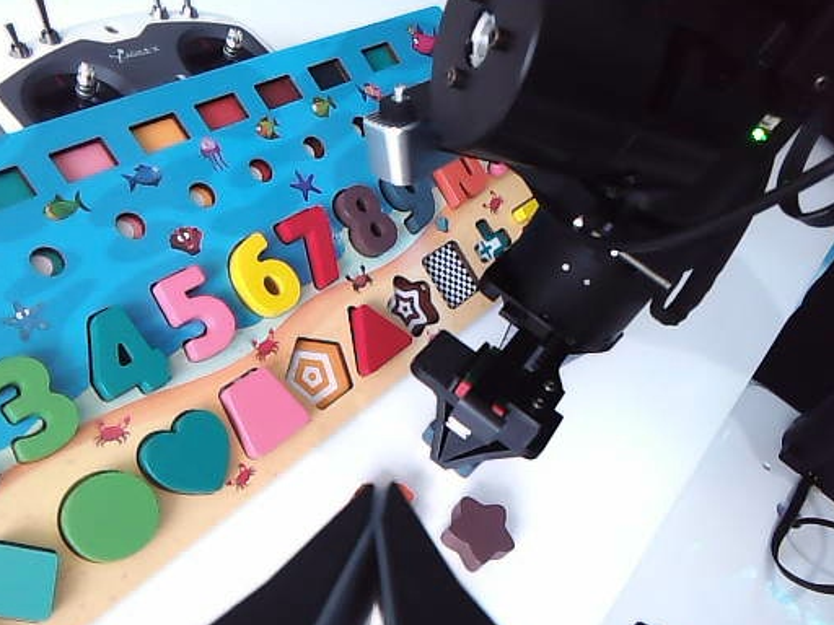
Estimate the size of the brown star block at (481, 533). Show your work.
Real span ≈ 3.2 cm
Edge pixels: (456, 507), (502, 556)
Span in pixels = √((502 - 456)² + (556 - 507)²) = 67 px
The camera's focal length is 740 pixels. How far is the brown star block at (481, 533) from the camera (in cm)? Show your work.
Distance from the camera = focal length · real span / span in pixels = 740 · 3.2 / 67 = 35.3 cm
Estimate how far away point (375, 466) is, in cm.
37.3
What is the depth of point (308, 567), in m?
0.090
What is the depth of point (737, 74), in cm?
20.6
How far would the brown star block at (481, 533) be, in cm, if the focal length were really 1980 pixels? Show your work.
Distance from the camera = focal length · real span / span in pixels = 1980 · 3.2 / 67 = 94.6 cm
